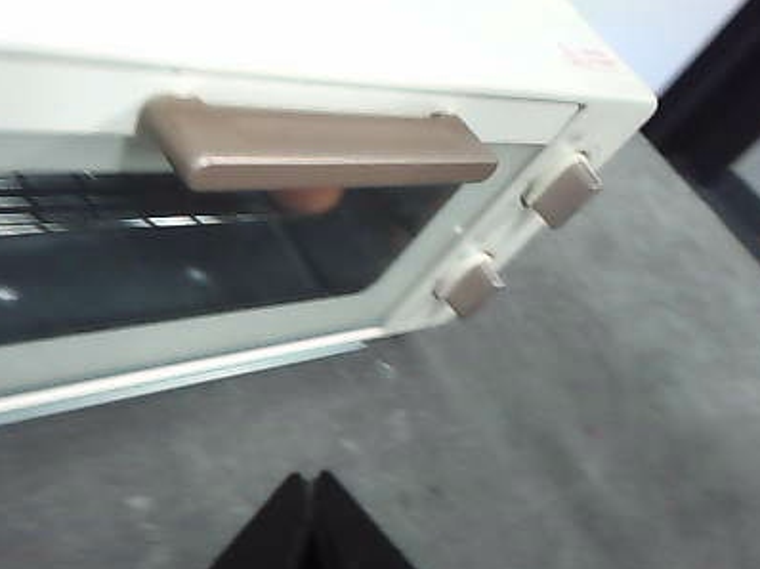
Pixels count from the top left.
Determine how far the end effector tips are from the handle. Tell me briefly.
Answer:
Close to 15.0cm.
